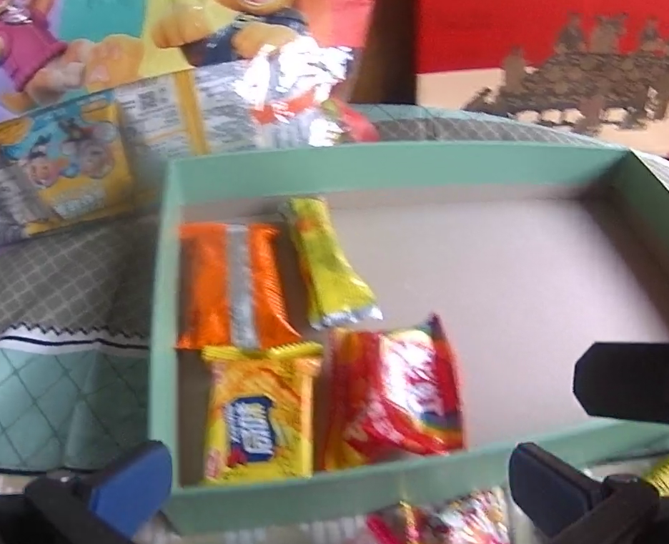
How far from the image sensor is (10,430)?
0.856 ft

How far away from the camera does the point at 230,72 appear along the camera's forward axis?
0.351m

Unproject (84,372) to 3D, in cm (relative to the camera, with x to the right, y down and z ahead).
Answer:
(-14.8, 5.7, 28.6)

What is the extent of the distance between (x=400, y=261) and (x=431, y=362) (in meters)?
0.113

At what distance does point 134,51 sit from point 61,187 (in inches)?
4.48

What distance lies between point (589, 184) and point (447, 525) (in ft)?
1.087

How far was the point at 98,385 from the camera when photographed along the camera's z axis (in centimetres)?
28.1

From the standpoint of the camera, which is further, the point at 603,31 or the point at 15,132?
the point at 603,31

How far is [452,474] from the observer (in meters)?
0.221

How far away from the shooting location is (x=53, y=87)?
31.6cm

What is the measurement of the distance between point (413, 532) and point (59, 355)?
23.0 cm

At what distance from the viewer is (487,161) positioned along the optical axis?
401mm

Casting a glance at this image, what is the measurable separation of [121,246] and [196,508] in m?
0.219

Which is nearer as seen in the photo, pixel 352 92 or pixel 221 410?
pixel 221 410

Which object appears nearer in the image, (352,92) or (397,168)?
(397,168)

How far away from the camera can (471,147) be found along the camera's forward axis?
1.274 ft

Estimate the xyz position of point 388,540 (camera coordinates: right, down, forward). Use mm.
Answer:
(25, 123, 222)

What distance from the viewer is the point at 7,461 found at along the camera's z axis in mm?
249

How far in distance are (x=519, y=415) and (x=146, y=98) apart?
31.9 cm

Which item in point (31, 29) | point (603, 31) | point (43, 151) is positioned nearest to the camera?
point (31, 29)

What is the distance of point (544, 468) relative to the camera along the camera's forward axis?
0.114m

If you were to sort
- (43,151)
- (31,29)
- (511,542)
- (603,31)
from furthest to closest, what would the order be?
(603,31), (43,151), (31,29), (511,542)

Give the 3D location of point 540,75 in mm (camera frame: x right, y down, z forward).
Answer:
(202, -198, 474)
